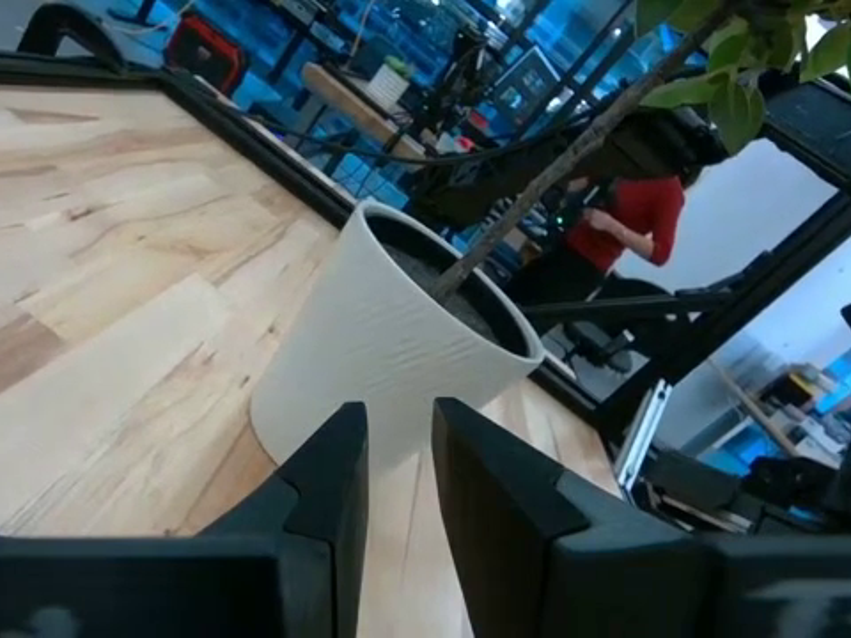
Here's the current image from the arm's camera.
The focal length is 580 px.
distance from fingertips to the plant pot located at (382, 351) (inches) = 6.7
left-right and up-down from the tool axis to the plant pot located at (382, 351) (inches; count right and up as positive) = 0.3, -2.1
